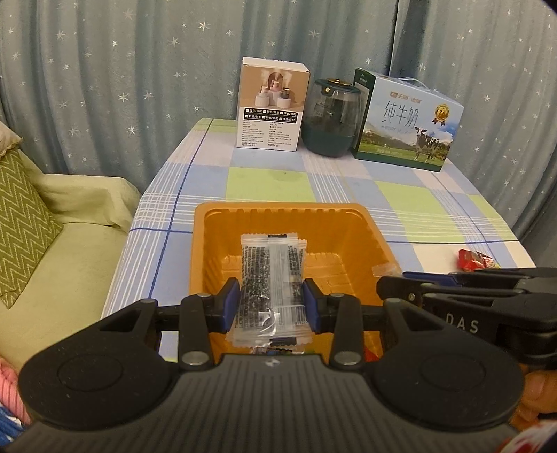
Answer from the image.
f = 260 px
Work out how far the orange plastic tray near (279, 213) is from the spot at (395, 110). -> About 41.1 centimeters
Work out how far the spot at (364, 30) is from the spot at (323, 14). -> About 15.8 centimeters
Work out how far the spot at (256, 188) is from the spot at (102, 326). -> About 38.3 centimeters
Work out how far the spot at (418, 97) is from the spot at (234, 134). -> About 45.1 centimeters
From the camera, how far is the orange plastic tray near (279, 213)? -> About 30.6 centimeters
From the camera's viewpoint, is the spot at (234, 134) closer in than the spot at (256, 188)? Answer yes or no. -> No
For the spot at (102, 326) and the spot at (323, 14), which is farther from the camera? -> The spot at (323, 14)
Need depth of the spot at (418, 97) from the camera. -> About 47.8 centimeters
